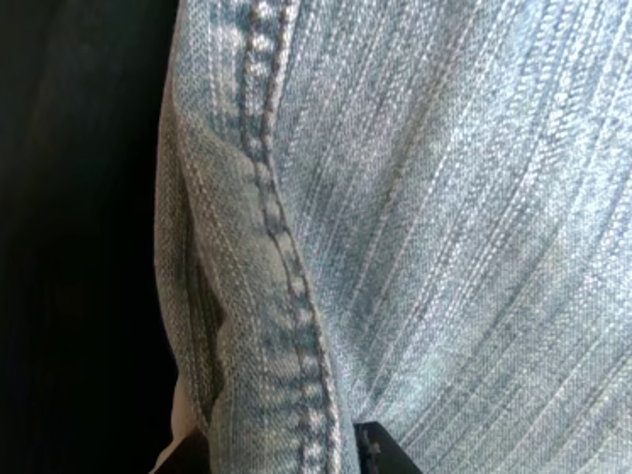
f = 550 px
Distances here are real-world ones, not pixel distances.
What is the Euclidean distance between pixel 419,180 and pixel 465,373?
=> Approximately 3.6 centimetres
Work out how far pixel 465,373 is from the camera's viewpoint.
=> Approximately 9.9 centimetres
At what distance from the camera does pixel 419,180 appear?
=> Approximately 8.8 centimetres
